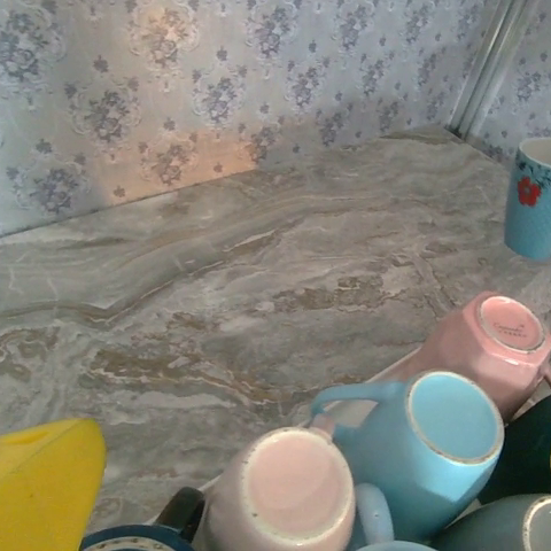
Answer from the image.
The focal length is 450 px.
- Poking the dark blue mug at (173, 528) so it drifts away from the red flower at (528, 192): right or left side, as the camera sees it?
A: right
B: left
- A
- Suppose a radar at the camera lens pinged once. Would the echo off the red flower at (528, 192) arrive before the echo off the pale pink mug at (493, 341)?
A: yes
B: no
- B
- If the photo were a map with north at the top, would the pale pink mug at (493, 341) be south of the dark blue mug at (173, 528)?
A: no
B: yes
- A
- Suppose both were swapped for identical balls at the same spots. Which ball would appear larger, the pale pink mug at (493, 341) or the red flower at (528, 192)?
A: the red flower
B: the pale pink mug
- B
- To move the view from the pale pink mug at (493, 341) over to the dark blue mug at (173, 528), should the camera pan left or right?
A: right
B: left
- B
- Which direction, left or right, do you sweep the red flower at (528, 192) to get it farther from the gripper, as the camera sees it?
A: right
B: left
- A
